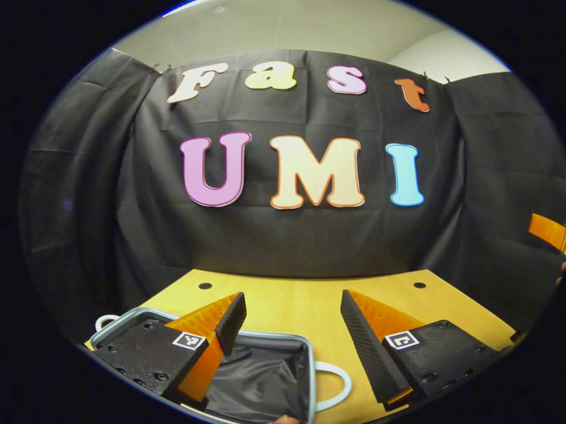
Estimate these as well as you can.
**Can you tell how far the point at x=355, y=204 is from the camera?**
roughly 63.8 cm

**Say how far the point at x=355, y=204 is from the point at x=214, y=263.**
roughly 61.5 cm

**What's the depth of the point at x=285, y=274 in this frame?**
roughly 70.9 cm

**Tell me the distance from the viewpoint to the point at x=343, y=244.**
roughly 66.5 cm

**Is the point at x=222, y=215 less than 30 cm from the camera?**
no

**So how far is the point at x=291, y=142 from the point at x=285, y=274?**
roughly 57.1 cm

